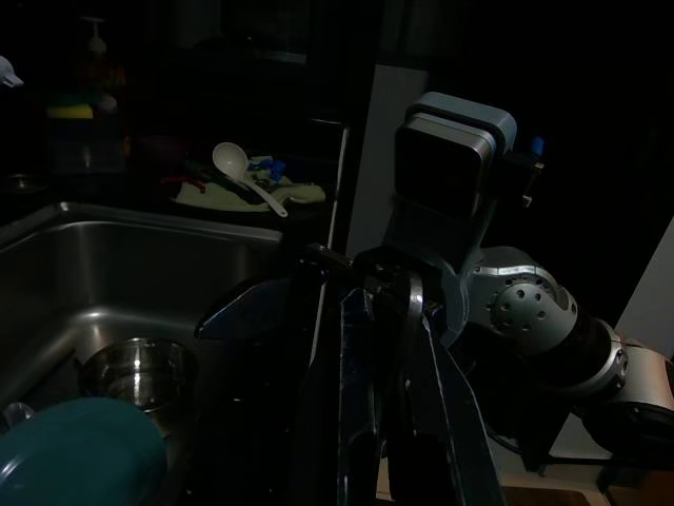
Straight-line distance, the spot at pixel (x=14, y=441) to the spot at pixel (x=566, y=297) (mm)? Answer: 575 mm
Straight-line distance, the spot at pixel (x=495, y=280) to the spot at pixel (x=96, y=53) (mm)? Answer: 863 mm
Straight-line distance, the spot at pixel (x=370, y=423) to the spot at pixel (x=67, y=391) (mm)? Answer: 679 mm
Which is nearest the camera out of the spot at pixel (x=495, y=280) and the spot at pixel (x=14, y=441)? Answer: The spot at pixel (x=495, y=280)
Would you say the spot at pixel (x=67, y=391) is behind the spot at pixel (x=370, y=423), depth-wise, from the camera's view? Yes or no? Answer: Yes
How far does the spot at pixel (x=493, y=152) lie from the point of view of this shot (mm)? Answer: 166 mm
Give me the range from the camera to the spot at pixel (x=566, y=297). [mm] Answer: 283 mm
